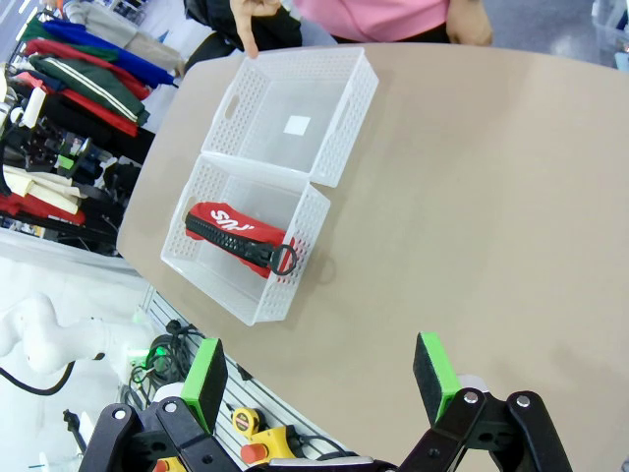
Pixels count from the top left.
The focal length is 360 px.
(1) distance from camera to the spot at [284, 424]? Give it in millimetres.
Solution: 642 mm
(2) how far away is the spot at [562, 147] from the camera in this shot
Give it in millimetres.
Solution: 345 mm
(3) How far is the pouch at pixel [237, 231] to the spot at [524, 112]? Give it in millimetres.
Solution: 426 mm
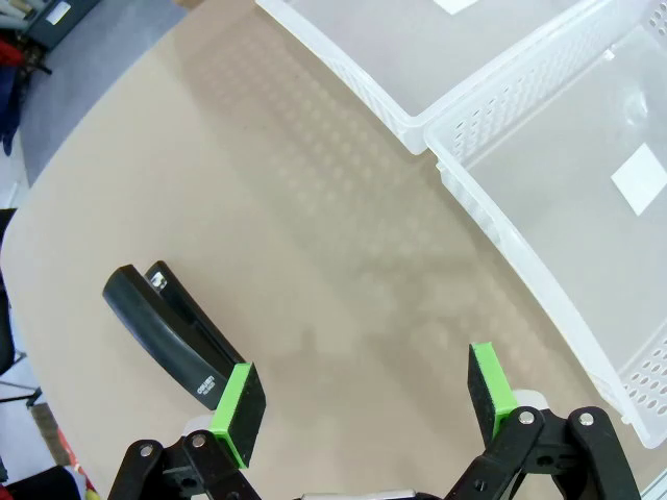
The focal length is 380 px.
(4) distance from camera to the stapler at pixel [167, 328]? Give it in millimetres.
Solution: 222 mm
(5) how far away is the spot at [189, 241] from the camera in this shot
Give it in millimetres.
Solution: 278 mm
(6) How far is the stapler at pixel [167, 328] to the spot at [93, 147]? Give it in millimetres.
Solution: 228 mm
